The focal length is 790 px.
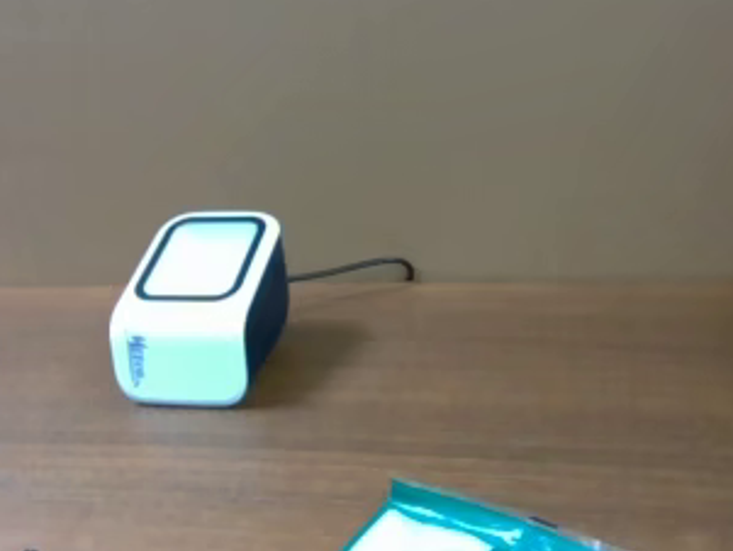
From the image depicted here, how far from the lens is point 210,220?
554 mm

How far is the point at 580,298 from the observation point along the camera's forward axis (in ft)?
1.916

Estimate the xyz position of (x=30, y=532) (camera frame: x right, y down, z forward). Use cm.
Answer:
(-16.7, 12.9, 40.5)

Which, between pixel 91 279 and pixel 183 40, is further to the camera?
pixel 91 279

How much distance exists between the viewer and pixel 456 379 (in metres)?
0.497

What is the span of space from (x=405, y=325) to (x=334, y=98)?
0.583 ft

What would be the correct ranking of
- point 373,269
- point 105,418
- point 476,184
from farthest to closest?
point 373,269 → point 476,184 → point 105,418

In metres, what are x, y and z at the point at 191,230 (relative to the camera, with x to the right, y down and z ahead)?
(-0.117, -0.030, 0.547)

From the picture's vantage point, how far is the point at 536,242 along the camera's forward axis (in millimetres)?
613

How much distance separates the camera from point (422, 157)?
23.83 inches

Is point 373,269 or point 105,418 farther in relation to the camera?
point 373,269

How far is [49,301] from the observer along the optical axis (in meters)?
0.689

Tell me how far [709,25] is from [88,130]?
1.557ft

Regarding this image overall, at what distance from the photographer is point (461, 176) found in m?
0.605

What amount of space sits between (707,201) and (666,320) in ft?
0.339

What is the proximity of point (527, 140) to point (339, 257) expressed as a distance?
0.590 ft

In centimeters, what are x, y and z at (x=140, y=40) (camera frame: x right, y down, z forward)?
(-16.8, -17.6, 61.5)

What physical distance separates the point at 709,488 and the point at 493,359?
174 mm

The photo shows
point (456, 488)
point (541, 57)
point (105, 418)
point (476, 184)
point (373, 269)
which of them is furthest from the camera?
point (373, 269)

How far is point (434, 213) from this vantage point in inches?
24.50

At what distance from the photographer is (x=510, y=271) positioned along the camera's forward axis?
628 millimetres

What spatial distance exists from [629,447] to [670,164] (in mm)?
247

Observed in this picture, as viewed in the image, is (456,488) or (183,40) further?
(183,40)
